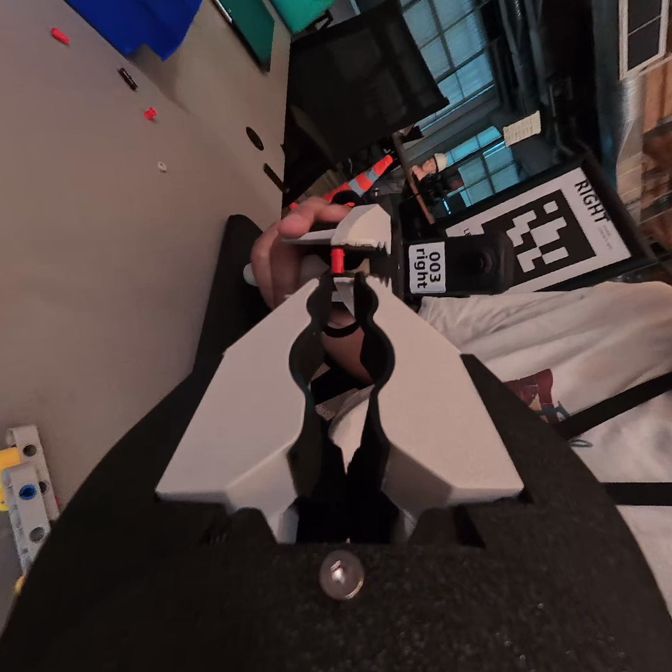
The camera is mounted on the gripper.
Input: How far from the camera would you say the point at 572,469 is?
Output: 68 mm
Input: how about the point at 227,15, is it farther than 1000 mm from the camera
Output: no
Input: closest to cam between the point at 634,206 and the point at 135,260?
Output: the point at 135,260
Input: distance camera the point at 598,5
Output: 2816 mm
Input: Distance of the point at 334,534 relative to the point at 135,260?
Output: 255 mm
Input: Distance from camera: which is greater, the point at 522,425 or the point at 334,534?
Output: the point at 334,534
